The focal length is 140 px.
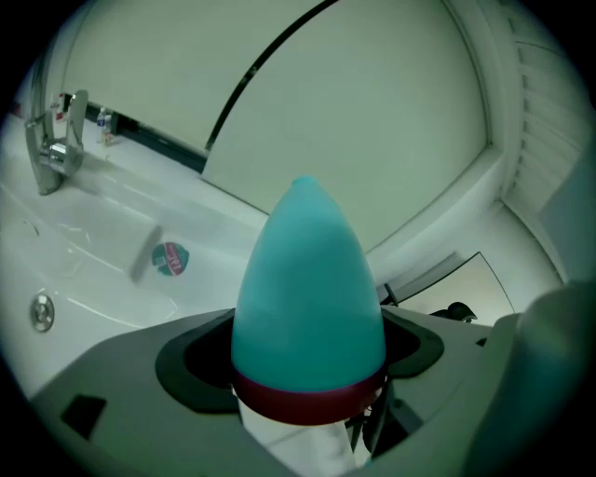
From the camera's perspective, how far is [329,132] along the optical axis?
2.339 ft

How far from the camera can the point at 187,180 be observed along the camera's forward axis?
0.711 metres

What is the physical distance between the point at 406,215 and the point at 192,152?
1928 mm

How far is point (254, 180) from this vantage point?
88.7 cm

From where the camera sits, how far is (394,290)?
2.000 m

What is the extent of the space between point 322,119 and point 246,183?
2.070ft

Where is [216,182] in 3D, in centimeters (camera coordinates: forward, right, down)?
(84.5, -58.9, -38.6)

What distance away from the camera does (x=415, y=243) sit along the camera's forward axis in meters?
1.352

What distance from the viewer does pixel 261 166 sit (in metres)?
0.824

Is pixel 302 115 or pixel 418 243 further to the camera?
pixel 418 243

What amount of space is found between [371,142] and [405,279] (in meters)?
2.107

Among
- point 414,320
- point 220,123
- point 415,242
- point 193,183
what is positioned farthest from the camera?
point 415,242

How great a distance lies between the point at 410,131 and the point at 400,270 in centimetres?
180.4

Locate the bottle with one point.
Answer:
(306, 289)

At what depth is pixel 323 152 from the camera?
0.799m

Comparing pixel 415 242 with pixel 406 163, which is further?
pixel 415 242

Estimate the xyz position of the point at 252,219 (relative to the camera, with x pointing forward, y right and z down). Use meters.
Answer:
(0.966, -0.351, -0.133)

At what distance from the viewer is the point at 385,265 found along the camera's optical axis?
1.581 meters
